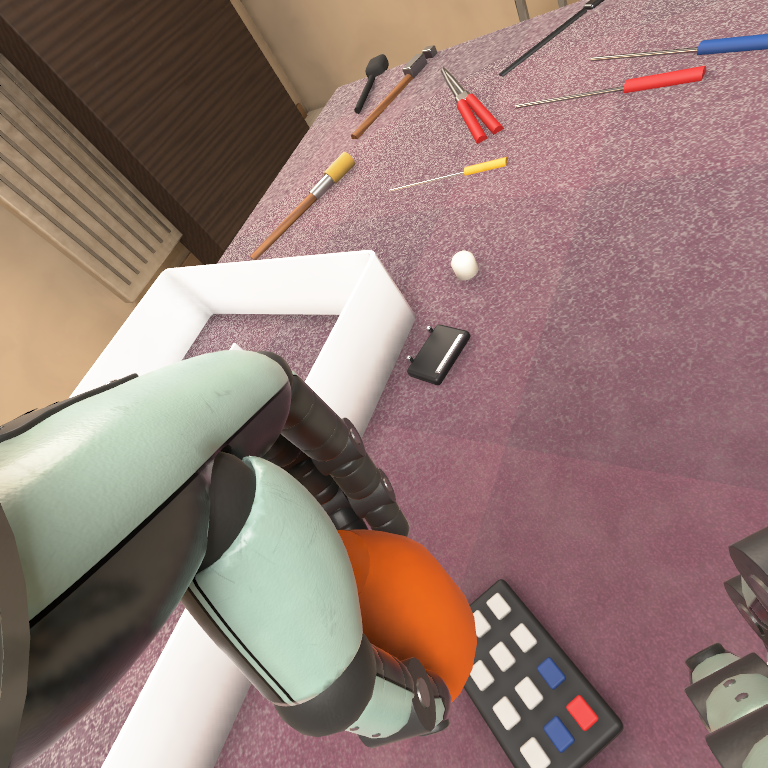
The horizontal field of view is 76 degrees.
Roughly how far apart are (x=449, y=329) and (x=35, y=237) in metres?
2.462

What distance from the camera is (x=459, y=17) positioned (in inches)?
103.81

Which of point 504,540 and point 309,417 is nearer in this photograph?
point 309,417

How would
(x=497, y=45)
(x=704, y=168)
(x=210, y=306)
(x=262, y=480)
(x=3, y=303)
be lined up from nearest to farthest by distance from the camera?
(x=262, y=480) < (x=704, y=168) < (x=210, y=306) < (x=497, y=45) < (x=3, y=303)

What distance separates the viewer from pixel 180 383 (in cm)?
9.4

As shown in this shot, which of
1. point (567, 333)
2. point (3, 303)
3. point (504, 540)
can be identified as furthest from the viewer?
point (3, 303)

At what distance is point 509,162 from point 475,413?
451 mm

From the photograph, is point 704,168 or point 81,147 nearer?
point 704,168

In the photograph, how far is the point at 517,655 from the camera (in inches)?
15.19

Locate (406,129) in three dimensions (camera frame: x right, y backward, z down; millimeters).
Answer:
(46, -997, -515)

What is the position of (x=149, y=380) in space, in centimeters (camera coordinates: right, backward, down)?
(-4.5, -9.4, -0.1)

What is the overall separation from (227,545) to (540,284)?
583 millimetres

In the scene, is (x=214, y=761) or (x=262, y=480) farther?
(x=214, y=761)

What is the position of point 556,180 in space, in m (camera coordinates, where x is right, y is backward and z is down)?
(0.243, -0.694, -0.287)

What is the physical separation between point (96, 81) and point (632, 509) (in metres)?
2.586

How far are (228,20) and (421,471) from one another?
9.634 ft

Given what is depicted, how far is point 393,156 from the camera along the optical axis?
960 millimetres

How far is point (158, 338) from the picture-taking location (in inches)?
34.47

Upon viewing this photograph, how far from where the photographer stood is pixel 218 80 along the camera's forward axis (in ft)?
8.289

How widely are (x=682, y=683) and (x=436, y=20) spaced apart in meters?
3.220

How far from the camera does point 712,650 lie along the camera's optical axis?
103 millimetres

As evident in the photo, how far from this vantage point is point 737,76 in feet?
2.096

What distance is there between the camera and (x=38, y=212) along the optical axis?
83.83 inches
